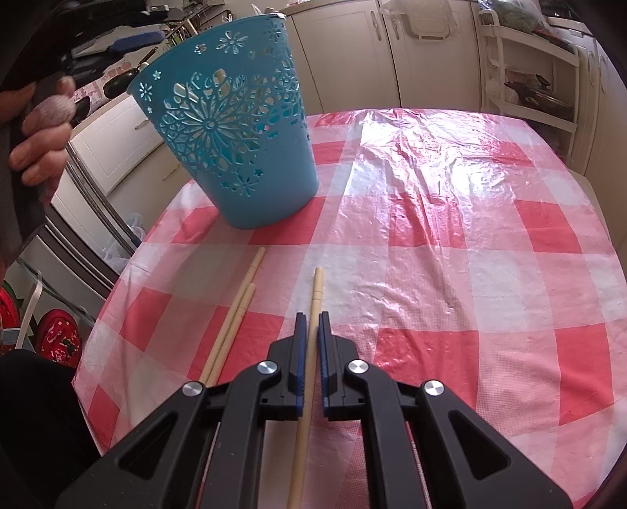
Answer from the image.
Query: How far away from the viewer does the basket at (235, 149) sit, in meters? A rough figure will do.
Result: 0.14m
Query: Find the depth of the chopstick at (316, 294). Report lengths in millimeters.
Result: 141mm
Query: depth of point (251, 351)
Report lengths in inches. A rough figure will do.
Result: 5in
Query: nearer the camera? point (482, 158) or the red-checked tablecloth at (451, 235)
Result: the red-checked tablecloth at (451, 235)
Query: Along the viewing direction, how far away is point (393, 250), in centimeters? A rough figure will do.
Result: 15cm
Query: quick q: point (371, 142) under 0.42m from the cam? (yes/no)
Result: yes
